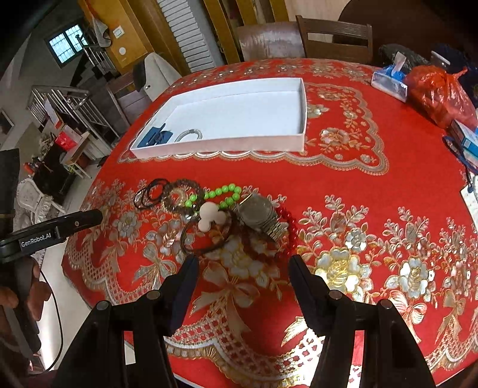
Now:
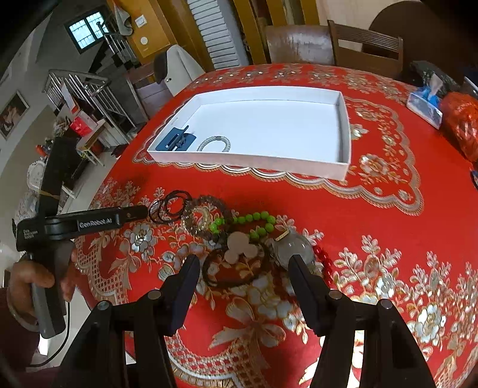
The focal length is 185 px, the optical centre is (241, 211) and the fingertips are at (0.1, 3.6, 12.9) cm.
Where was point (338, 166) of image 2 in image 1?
[294, 137]
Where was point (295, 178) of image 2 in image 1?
[259, 154]
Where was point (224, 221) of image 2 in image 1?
[198, 197]
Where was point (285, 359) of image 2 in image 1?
[262, 320]
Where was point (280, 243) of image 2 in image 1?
[245, 207]
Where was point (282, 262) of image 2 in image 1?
[248, 222]
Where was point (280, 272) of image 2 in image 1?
[247, 232]
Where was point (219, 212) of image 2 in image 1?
[193, 191]
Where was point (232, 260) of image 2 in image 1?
[205, 229]
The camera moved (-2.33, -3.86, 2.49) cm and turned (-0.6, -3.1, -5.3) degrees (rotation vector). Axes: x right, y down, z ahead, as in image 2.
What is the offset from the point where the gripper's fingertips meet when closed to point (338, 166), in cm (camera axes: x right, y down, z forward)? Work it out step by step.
Match in image 1: (294, 137)
Lens distortion: significant, but it mostly cancels in the depth
Without the rotation = (294, 137) rotated by (0.6, 3.1, 5.3) degrees = (312, 139)
Shift in y = 139 - 166 = -27 px
Pixels from centre = 139 - 211 = -72 px
Depth = (focal length · move down - pixels from centre · move ahead) / shift = (185 · (-3.86) - (-72) · 2.49) / (-27) = (-714.1 - (-179.28)) / (-27) = -534.82 / (-27) = 19.8 cm
Right of the camera ≈ 11.8 cm
Down from the camera ≈ -5.6 cm
Offset = (right, down, depth) - fingertips = (11.8, -5.6, 19.8) - (0.1, 3.6, 12.9) = (11.7, -9.2, 6.9) cm
Would the fingertips close on that exact spot? no
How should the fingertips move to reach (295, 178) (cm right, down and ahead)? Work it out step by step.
Match in image 1: (259, 154)
Lens distortion: small
Without the rotation = (259, 154) rotated by (0.6, 3.1, 5.3) degrees = (275, 154)
Shift in y = 154 - 178 = -24 px
Pixels from centre = 154 - 211 = -57 px
Depth = (focal length · move down - pixels from centre · move ahead) / shift = (185 · (-3.86) - (-57) · 2.49) / (-24) = (-714.1 - (-141.93)) / (-24) = -572.17 / (-24) = 23.8 cm
Right of the camera ≈ 7.3 cm
Down from the camera ≈ -4.5 cm
Offset = (right, down, depth) - fingertips = (7.3, -4.5, 23.8) - (0.1, 3.6, 12.9) = (7.2, -8.1, 10.9) cm
Would the fingertips close on that exact spot? no
